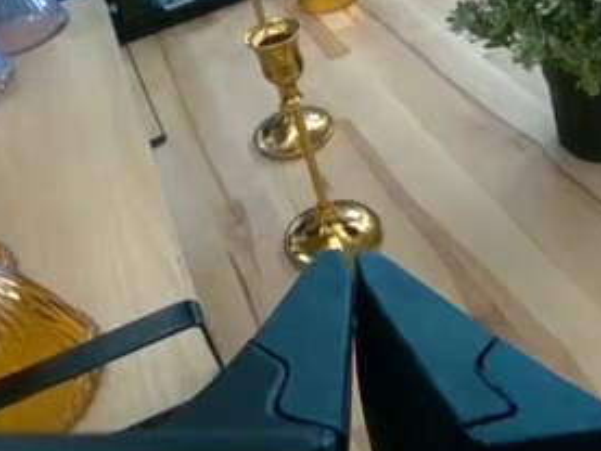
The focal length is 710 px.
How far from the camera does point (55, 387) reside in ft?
0.736

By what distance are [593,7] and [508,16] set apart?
4.7 cm

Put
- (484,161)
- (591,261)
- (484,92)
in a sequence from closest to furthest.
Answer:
(591,261), (484,161), (484,92)

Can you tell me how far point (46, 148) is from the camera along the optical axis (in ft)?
1.197

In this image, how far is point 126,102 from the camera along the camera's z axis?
377 millimetres

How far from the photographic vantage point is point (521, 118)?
0.532m

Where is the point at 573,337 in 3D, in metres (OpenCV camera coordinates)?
(0.147, 0.059, 0.384)

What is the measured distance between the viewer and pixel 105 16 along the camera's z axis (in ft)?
1.573

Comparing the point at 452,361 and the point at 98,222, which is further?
the point at 98,222

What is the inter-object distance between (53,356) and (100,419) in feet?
0.084

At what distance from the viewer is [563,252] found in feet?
1.405

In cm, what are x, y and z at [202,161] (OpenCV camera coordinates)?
(-8.2, -5.5, 59.0)

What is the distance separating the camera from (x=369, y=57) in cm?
65.0

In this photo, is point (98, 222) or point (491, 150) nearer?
point (98, 222)

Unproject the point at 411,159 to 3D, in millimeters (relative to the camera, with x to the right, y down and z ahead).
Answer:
(83, -50, 526)

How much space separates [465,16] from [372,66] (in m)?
0.216

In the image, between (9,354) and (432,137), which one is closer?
(9,354)

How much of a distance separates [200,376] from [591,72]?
0.266 m

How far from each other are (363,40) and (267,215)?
0.251 metres

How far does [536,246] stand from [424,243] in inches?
2.75

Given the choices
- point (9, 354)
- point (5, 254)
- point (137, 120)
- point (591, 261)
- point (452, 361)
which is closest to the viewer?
point (452, 361)

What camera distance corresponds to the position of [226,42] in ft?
2.435

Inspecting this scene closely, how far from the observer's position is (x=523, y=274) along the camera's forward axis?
1.387 feet
